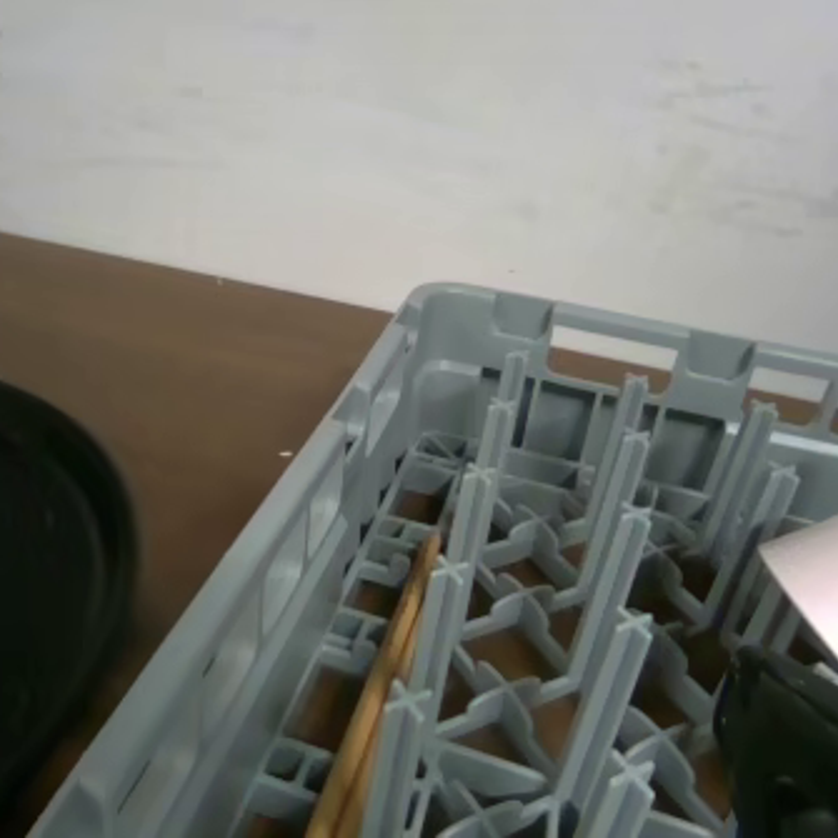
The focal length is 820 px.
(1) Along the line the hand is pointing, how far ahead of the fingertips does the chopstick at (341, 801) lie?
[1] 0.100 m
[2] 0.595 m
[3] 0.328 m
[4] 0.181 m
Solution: 1
